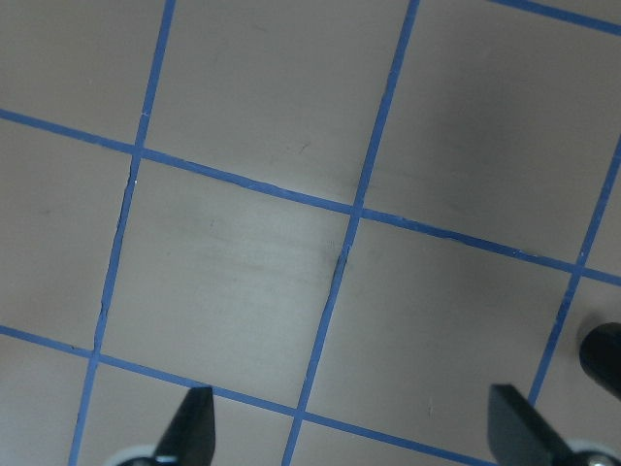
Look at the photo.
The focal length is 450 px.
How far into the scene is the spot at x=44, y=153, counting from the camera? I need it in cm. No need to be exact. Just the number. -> 48
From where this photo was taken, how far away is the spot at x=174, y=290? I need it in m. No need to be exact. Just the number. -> 0.49
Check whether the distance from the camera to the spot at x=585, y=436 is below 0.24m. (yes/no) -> no
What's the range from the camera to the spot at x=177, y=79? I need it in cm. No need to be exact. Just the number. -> 47
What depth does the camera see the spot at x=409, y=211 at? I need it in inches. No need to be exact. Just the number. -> 19
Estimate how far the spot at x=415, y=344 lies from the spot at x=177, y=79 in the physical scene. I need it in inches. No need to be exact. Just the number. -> 15
